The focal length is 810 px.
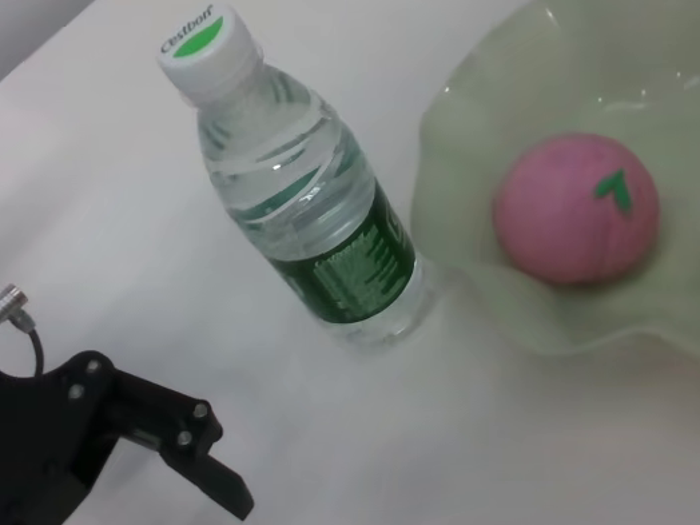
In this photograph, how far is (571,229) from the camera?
0.327 metres

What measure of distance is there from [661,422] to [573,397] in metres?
0.035

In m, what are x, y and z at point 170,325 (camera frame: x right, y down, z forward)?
(-0.100, 0.035, 0.450)

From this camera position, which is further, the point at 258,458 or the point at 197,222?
the point at 197,222

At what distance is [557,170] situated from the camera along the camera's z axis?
0.333 meters

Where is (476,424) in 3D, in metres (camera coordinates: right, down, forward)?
(0.054, 0.069, 0.349)

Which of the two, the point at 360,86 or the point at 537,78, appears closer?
the point at 537,78

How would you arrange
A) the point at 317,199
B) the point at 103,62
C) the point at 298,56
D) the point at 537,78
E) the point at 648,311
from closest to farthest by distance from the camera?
the point at 317,199
the point at 648,311
the point at 537,78
the point at 298,56
the point at 103,62

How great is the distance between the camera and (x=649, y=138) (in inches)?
15.51

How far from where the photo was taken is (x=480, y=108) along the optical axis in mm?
390

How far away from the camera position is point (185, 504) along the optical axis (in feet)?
1.255

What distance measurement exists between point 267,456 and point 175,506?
5.1 centimetres

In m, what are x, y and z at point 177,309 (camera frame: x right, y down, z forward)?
(-0.098, 0.026, 0.455)

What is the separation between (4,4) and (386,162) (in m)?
0.420

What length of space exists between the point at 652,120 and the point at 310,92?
0.183 meters

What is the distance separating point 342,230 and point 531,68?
0.143m

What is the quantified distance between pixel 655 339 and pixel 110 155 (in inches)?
15.00

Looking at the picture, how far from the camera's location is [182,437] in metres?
0.269

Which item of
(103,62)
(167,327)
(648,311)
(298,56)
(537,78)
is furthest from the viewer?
(103,62)

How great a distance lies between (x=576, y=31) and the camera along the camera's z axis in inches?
15.57

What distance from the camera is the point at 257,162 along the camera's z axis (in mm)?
297

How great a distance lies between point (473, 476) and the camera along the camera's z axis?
33.8 centimetres

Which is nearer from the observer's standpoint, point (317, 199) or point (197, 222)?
point (317, 199)
